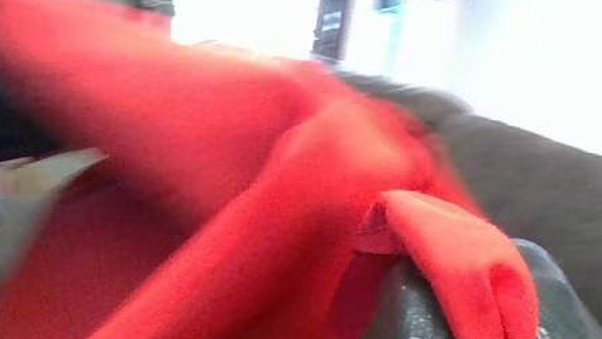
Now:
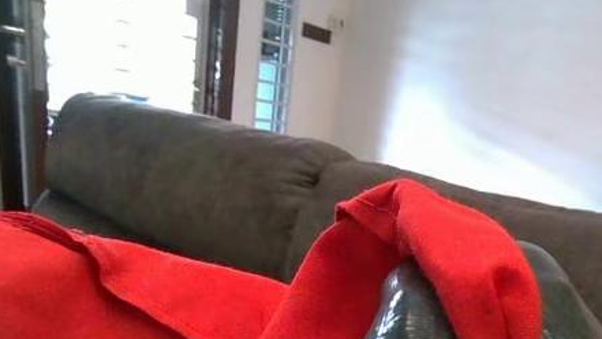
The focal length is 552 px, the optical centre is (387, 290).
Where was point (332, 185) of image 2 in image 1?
[450, 133]
